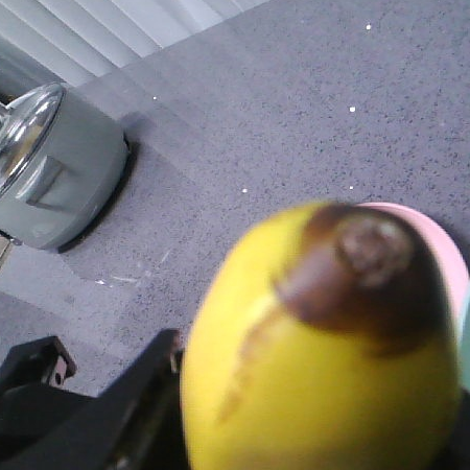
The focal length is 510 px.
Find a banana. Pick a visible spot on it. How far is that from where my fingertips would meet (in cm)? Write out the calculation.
Where the fingertips would meet: at (277, 364), depth ≈ 11.7 cm
Banana: at (320, 376), depth ≈ 6.1 cm
Forward = object depth − fingertip depth = 6.1 − 11.7 = -5.6 cm
Right of the fingertips ≈ 0.5 cm
Down from the fingertips ≈ -1.4 cm
Straight-line distance = √(forward² + right² + down²) = √((-5.6)² + 0.5² + (-1.4)²) = 5.8 cm
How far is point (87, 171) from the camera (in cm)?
74.2
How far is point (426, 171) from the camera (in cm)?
39.8
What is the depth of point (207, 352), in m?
0.071
